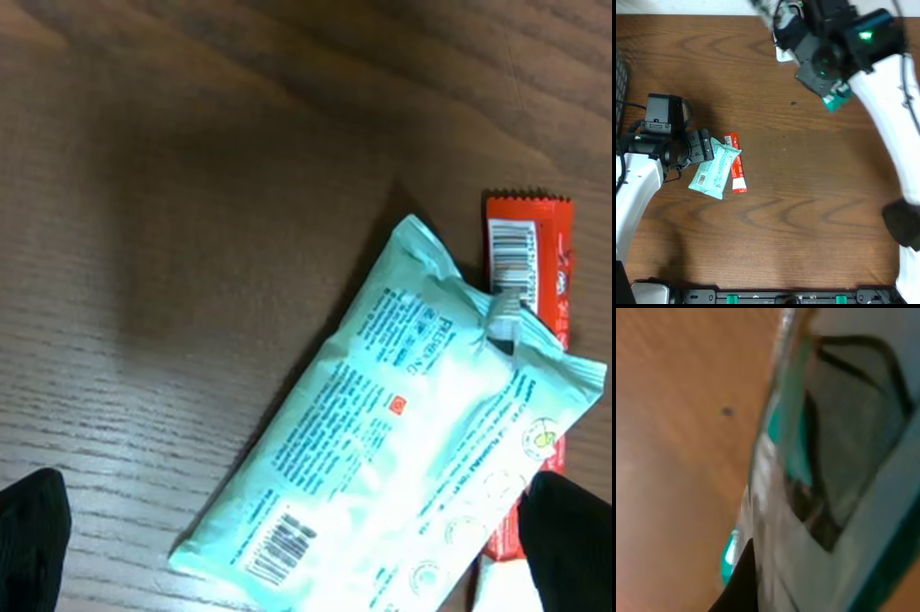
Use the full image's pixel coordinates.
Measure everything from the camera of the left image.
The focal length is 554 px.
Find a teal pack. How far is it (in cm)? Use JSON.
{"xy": [405, 443], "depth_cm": 16.3}
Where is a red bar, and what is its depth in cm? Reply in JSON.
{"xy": [534, 291], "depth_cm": 17.8}
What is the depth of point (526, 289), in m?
0.178
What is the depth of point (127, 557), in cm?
17.9
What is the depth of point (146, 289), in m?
0.172
